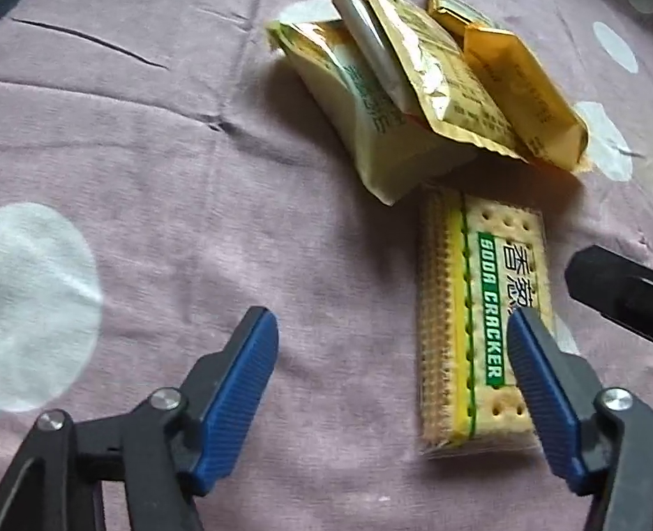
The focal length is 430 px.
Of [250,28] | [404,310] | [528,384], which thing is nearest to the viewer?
[528,384]

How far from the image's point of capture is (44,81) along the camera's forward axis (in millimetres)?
141

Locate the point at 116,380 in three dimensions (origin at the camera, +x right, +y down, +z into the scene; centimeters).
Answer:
(-6.8, 3.8, 12.2)

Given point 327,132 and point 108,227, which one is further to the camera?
point 327,132

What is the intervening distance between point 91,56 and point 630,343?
306mm

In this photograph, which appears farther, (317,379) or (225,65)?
(225,65)

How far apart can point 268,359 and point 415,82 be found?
10.7 centimetres

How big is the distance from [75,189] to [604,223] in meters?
0.27

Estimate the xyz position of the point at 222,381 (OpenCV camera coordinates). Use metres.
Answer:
(-0.023, 0.026, 0.090)

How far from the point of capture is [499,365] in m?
0.14

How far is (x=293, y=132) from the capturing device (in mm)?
174

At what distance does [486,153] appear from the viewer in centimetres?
20.4

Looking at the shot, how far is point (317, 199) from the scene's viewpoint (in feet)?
0.55

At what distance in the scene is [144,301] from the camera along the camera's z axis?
13.4cm

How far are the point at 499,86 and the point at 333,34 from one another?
0.08 m

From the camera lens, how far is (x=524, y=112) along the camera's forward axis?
0.18 meters

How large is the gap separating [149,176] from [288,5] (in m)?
0.12

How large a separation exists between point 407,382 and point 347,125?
0.341ft

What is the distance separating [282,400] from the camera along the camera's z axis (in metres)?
0.14

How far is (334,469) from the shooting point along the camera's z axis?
0.13 m

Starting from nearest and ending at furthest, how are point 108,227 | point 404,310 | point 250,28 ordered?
point 108,227 → point 404,310 → point 250,28

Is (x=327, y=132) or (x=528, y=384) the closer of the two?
(x=528, y=384)

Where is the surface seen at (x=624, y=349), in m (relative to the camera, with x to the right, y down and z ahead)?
(0.158, 0.052, 0.188)
